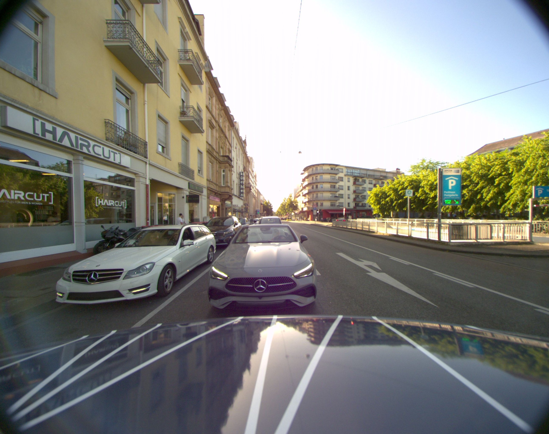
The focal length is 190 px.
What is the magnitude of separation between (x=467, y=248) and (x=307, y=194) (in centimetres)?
6091

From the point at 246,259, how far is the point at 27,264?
21.9 ft

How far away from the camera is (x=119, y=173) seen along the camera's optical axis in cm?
867

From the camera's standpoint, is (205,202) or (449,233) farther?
(205,202)

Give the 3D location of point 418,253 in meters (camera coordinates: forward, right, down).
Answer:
(8.79, 6.51, 1.58)

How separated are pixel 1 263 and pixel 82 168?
3.63 metres

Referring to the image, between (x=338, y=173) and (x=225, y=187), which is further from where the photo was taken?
(x=338, y=173)

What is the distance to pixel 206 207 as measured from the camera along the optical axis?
746 inches

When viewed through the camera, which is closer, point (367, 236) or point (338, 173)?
point (367, 236)

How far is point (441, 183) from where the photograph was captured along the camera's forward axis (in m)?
10.2

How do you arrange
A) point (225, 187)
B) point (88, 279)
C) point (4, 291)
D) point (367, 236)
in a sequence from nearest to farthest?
1. point (88, 279)
2. point (4, 291)
3. point (367, 236)
4. point (225, 187)

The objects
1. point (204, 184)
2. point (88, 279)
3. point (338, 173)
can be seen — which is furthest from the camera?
point (338, 173)

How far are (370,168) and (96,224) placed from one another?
73728 millimetres

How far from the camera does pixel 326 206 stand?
59901 millimetres

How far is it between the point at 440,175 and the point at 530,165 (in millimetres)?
10467

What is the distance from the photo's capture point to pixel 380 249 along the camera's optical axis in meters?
9.79

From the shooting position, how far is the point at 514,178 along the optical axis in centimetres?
1480

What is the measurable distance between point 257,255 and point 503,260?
981cm

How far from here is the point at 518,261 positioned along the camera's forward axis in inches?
280

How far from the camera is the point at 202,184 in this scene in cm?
1805

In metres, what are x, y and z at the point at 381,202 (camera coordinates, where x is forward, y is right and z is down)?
(32.21, 17.71, -2.86)

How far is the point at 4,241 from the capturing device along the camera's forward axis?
495cm

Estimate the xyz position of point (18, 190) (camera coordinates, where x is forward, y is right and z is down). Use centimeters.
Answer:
(898, -1196, -133)
